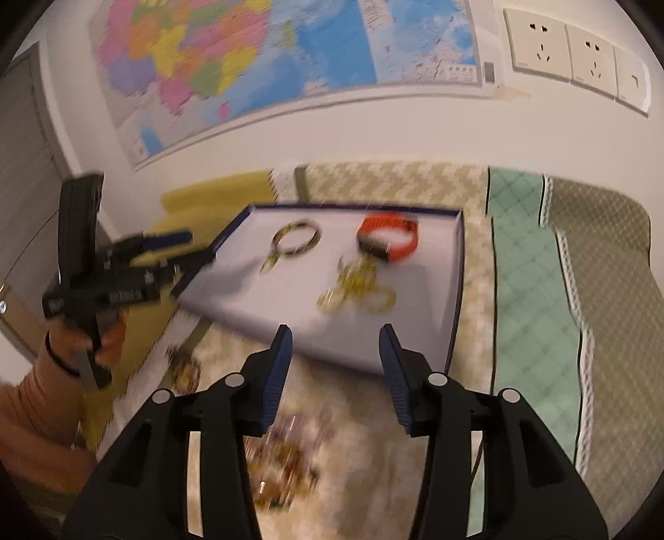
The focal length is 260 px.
Taking depth into account, what's the distance between the point at column 478, row 369 and the point at column 380, row 63?
Answer:
About 13.7 inches apart.
what is distance of the point at column 518, row 292 to the camera
Answer:
Around 7.3 inches.
Find the distance between the point at column 148, row 364 and the camera.
Answer:
9.0 inches or so.
